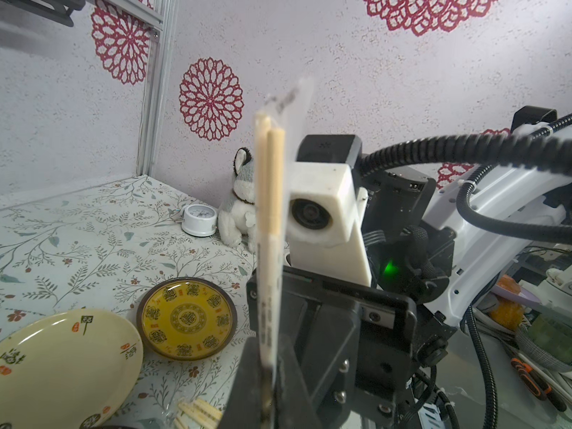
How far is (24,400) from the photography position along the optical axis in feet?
0.743

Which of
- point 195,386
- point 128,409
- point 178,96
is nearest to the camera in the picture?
point 128,409

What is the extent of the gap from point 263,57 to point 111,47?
36.9cm

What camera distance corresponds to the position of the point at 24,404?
22.4 centimetres

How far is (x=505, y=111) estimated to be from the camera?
559 mm

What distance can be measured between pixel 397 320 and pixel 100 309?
1.206 feet

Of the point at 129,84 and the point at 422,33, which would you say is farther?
the point at 129,84

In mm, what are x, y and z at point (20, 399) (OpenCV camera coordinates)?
(-264, 173, 225)

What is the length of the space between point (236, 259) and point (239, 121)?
37.5 centimetres

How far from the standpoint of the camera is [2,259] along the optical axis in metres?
0.343

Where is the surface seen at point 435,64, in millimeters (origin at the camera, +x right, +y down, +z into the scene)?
(336, -318, 558)

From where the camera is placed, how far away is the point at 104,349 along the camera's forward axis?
291 mm

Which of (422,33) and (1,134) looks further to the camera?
(422,33)

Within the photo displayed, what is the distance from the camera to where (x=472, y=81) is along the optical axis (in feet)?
1.820

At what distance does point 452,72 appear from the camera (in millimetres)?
557

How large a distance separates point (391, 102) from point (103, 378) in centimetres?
71.5

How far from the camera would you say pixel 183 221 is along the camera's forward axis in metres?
0.571

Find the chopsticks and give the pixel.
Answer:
(269,178)
